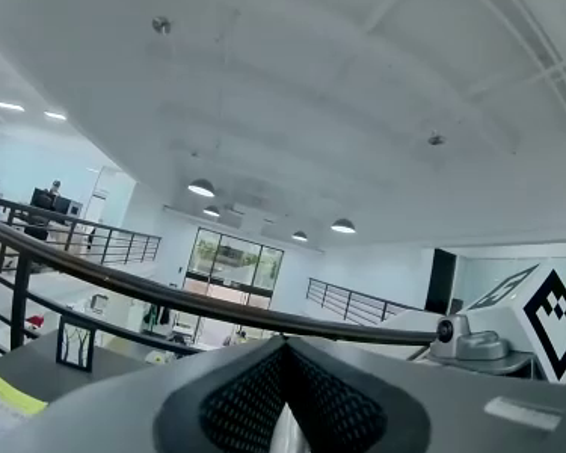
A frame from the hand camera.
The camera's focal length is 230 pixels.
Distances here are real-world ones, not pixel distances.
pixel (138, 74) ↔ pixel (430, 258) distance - 641cm
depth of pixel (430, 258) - 436cm
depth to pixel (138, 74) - 280cm
